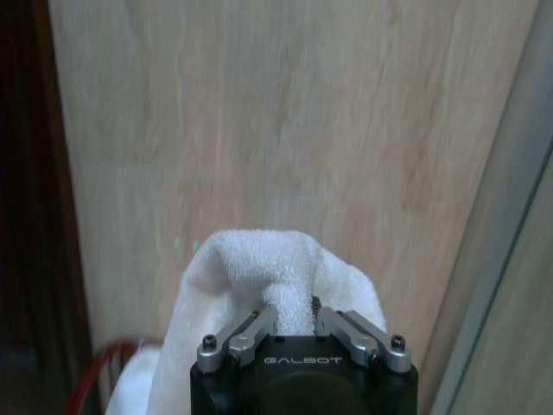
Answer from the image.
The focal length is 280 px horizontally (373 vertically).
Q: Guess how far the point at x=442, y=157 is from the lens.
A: about 12.9 inches
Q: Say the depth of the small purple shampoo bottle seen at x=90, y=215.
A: I can't tell, because I don't see any small purple shampoo bottle.
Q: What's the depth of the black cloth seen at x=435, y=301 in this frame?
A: I can't spot any black cloth.
